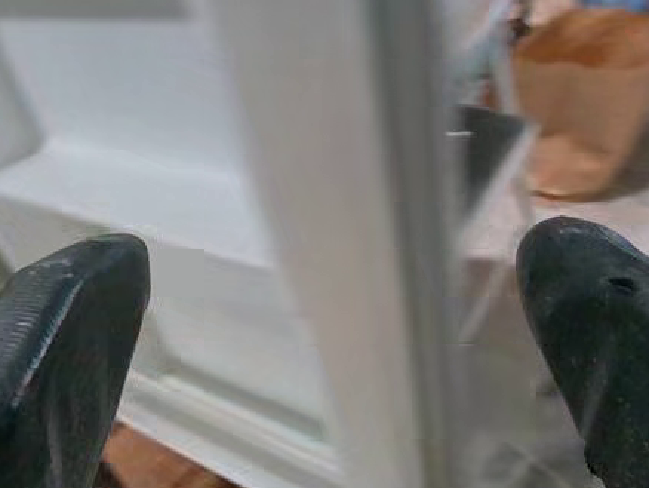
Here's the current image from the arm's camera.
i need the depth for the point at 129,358 9.0 cm.
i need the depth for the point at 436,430 53.2 cm.
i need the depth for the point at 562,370 8.8 cm.
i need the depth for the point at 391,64 34.1 cm.
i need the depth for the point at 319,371 41.8 cm.
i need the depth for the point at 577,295 8.5 cm.
